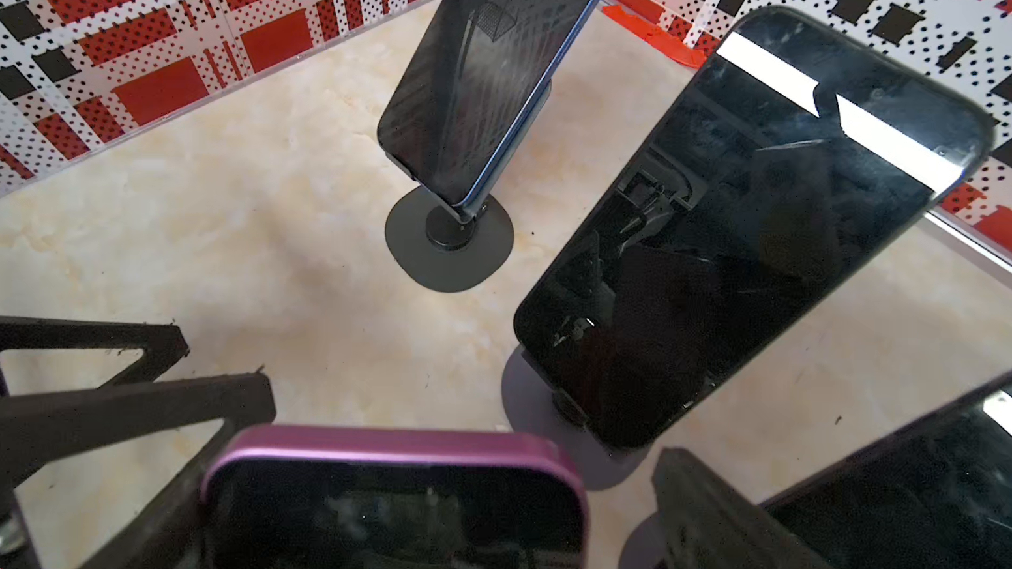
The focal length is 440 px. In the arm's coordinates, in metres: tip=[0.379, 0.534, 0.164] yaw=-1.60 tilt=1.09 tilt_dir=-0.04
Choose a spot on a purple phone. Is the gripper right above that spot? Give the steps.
Purple phone: pixel (395, 535)
Spot straight below the gripper: (439, 489)
Offset right in the picture ≈ -0.008 m
Offset up in the picture ≈ -0.008 m
Picture right, in the arm's axes = (cos(yaw), sin(yaw)) = (cos(-1.60), sin(-1.60)) = (-0.029, -1.000)
Picture up, in the arm's axes = (-sin(yaw), cos(yaw)) = (1.000, -0.029)
Move = offset right × picture right + offset up × picture up = -0.008 × (-0.029, -1.000) + (-0.008) × (1.000, -0.029) = (-0.008, 0.008) m
New position = tip + move = (0.379, 0.534) + (-0.008, 0.008) = (0.371, 0.542) m
Distance to move = √((-0.008)² + 0.008²) = 0.011 m
Lined up (within 0.02 m)? 0.011 < 0.02, so yes
